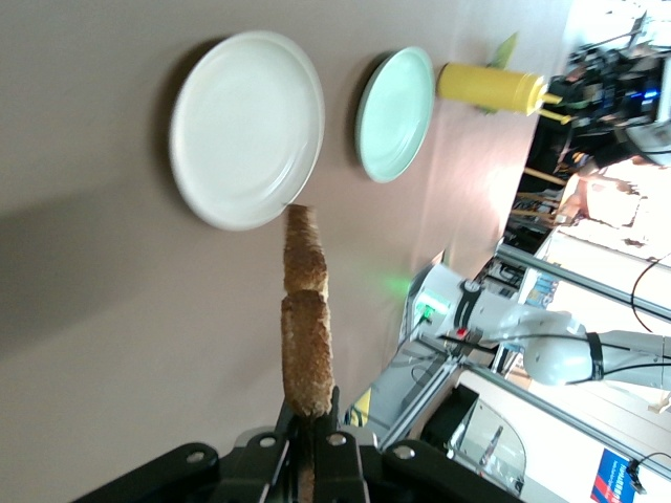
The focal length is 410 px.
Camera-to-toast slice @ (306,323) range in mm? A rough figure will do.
~136 mm
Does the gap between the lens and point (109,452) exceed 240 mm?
yes
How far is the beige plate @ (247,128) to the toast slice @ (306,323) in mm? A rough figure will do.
~351 mm
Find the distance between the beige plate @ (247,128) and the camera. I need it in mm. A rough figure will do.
~436 mm
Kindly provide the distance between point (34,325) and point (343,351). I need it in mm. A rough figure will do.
~596 mm
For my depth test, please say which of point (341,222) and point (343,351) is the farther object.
point (343,351)
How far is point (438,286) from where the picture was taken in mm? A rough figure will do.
~1039 mm
